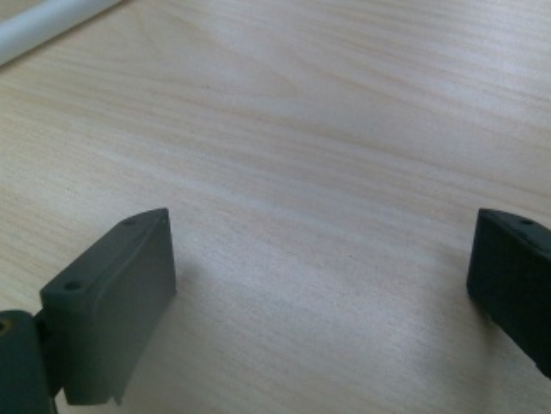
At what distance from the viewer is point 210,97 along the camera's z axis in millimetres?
138

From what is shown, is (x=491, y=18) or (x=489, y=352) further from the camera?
(x=491, y=18)

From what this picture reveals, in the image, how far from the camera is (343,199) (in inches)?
4.57

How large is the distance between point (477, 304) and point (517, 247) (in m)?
0.034

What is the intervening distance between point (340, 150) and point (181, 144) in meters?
0.053

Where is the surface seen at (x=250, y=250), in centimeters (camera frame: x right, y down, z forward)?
(-0.7, 1.3, 10.9)

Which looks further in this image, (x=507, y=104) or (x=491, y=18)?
(x=491, y=18)

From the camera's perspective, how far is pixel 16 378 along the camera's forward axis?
0.153 feet

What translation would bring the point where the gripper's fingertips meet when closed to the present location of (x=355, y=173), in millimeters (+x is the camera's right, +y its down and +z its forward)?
(13, -17, 9)

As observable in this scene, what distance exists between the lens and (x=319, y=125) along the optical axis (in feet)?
0.428

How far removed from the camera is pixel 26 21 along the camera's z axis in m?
0.155

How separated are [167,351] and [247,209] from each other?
4.5cm

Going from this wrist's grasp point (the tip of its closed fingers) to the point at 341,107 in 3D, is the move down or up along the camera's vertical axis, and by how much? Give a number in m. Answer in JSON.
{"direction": "up", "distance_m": 0.042}

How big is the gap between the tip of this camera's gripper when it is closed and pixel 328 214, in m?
0.005

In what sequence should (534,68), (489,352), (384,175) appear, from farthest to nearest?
(534,68) → (384,175) → (489,352)

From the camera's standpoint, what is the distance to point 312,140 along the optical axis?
0.418 feet

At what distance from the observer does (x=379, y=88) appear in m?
0.138

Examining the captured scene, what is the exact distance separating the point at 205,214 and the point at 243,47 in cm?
7.6

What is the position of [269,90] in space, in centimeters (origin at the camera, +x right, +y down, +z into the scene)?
(-0.2, -4.3, 13.9)

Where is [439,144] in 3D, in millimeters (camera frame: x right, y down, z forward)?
(56, -21, 125)

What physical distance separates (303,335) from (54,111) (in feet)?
0.383

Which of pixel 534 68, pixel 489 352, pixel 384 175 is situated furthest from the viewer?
pixel 534 68

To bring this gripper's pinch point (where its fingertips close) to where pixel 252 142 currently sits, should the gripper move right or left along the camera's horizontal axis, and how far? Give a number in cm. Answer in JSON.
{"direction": "left", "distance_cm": 2.1}

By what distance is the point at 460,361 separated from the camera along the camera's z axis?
0.305 feet

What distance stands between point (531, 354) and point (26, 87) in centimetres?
17.5

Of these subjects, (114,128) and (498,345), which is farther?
(114,128)

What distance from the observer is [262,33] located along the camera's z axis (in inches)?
6.07
